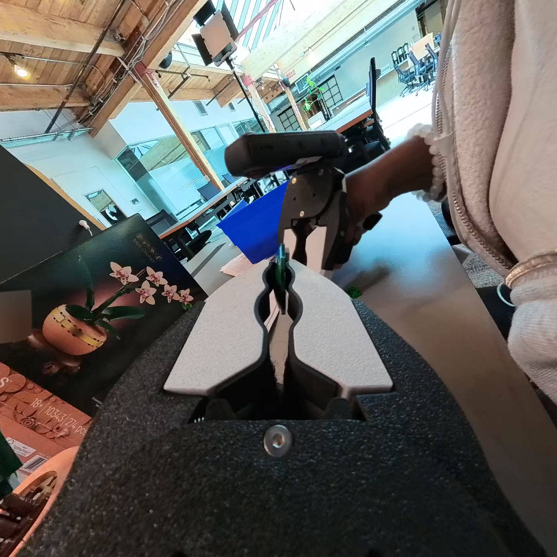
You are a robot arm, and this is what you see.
Give me the range from the camera to the blue bin near (253,232). Measure in inches. A rough figure will do.
Answer:
Roughly 17 inches.
Estimate the distance between the camera and the lego set box near (105,286). Measure in inches. A rough figure will do.
Answer:
Roughly 12 inches.
What's the depth to pixel (59,148) in inches? A rough figure will do.
Answer:
Roughly 164 inches.
camera-to-pixel (427,50) minus camera-to-pixel (147,57) in inches? A rough figure will do.
Answer:
Roughly 37 inches.
Roughly how much farther back than pixel (525,116) is pixel (132,133) in inches? A rough figure will do.
Answer:
Roughly 183 inches.
What distance is pixel (544,333) from the camera at in inches? A rough figure will do.
Answer:
Roughly 3 inches.
What's the depth to pixel (284,312) in inches? A rough figure will do.
Answer:
Roughly 5 inches.
